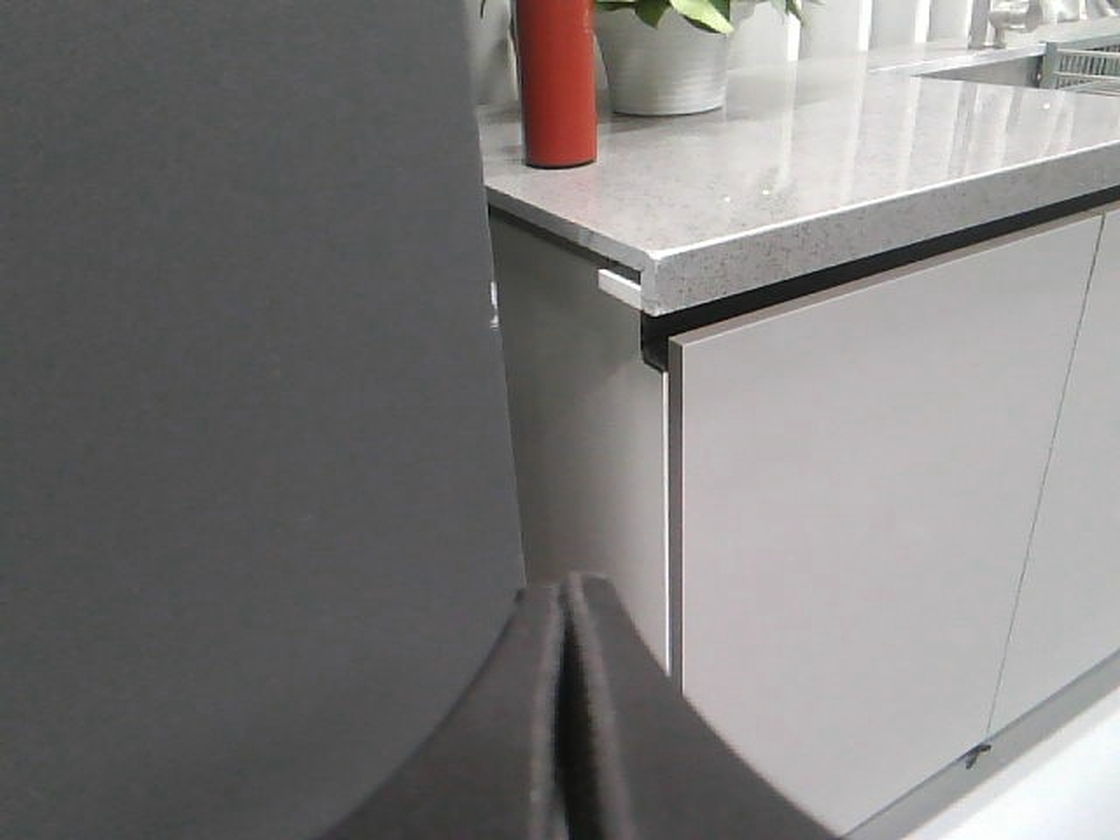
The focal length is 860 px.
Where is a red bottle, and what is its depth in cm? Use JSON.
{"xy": [553, 30], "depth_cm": 77.6}
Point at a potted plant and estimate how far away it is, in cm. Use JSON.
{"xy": [662, 48], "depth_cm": 97.9}
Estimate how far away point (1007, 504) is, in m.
0.973
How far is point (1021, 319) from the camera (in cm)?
85.5
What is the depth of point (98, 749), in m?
0.397
